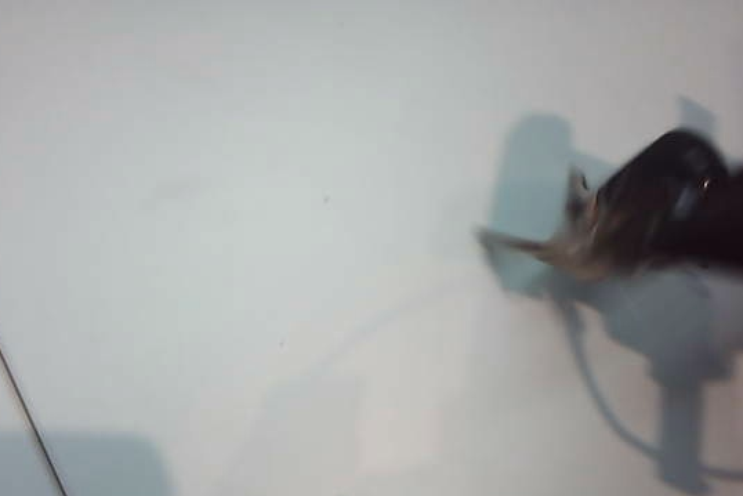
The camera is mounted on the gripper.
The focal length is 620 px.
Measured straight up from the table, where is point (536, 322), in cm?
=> 0.0
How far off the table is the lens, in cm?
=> 21.6
